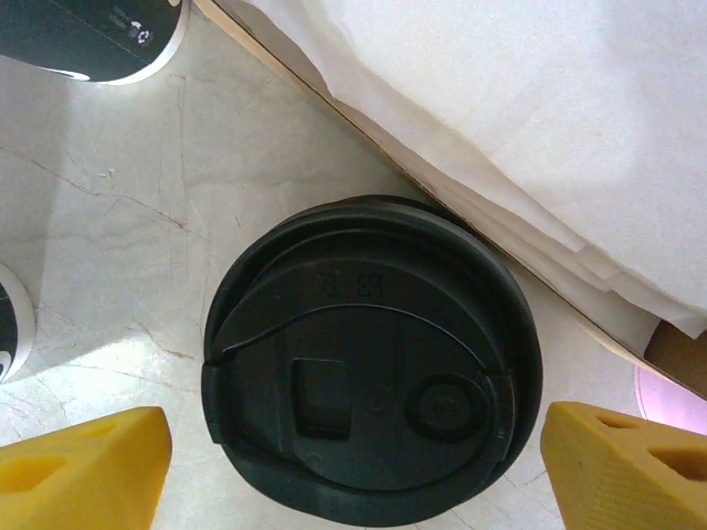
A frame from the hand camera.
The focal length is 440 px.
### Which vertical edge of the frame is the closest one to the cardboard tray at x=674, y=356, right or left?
right

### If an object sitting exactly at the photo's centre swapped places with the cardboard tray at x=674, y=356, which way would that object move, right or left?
right

